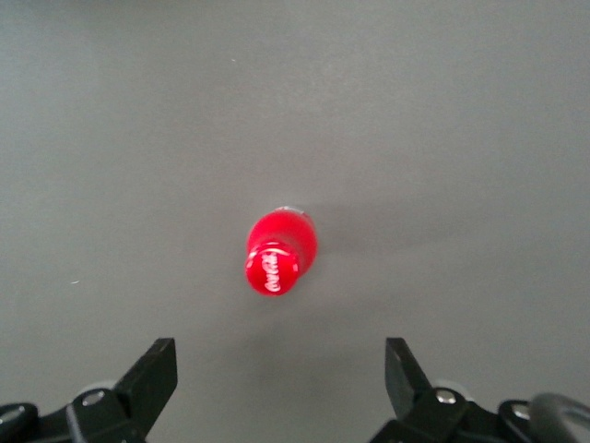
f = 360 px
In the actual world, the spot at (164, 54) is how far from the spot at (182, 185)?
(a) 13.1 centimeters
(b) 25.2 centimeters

a

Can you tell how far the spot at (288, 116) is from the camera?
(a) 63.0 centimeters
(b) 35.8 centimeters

b

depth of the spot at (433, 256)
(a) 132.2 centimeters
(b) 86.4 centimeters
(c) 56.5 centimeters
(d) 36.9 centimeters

d

